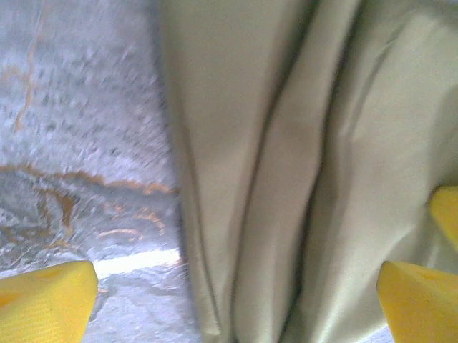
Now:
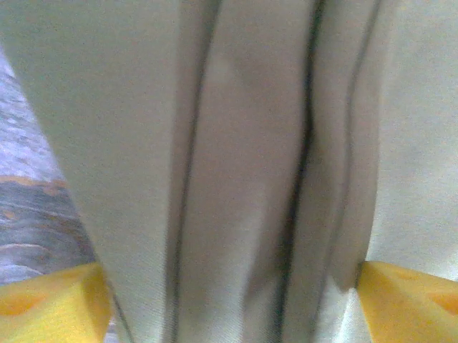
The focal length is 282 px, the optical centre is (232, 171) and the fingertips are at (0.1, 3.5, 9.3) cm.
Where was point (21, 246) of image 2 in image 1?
[121, 231]
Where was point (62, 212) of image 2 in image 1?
[152, 206]
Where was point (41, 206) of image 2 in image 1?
[139, 202]
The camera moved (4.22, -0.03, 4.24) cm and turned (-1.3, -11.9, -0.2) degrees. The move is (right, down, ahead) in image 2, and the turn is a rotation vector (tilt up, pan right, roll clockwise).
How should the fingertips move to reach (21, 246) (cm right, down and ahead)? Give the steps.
In image 1: (121, 231)
Lens distortion: small
Corrected for the turn = (121, 231) rotated by (1.3, 11.9, 0.2) degrees = (185, 221)
Shift in x = 185 - 21 = 164 px
Pixels from centre = 185 - 232 = -47 px
Depth = (focal length * move right - pixels from centre * move ahead) / shift = (282 * 4.22 - (-47) * 4.24) / 164 = (1190.04 - (-199.28)) / 164 = 1389.32 / 164 = 8.5 cm
Right of the camera: about -6.5 cm
Down from the camera: about 2.3 cm
From the fingertips = (right, down, depth) - fingertips = (-6.5, 2.3, 8.5) - (0.1, 3.5, 9.3) = (-6.6, -1.2, -0.8) cm
Is that point where the fingertips would close? no
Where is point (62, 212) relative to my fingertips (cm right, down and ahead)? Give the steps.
In image 1: (152, 206)
Lens distortion: small
Corrected for the turn = (152, 206) rotated by (1.3, 11.9, 0.2) degrees = (213, 198)
Shift in x = 213 - 62 = 151 px
Pixels from centre = 213 - 232 = -19 px
Depth = (focal length * move right - pixels from centre * move ahead) / shift = (282 * 4.22 - (-19) * 4.24) / 151 = (1190.04 - (-80.56)) / 151 = 1270.6 / 151 = 8.4 cm
Right of the camera = (x - centre x) * depth / focal length = (62 - 232) * 8.4 / 282 = -5.1 cm
Down from the camera = (y - centre y) * depth / focal length = (212 - 171) * 8.4 / 282 = 1.2 cm
From the fingertips = (right, down, depth) - fingertips = (-5.1, 1.2, 8.4) - (0.1, 3.5, 9.3) = (-5.2, -2.3, -0.9) cm
Is that point where the fingertips would close? no
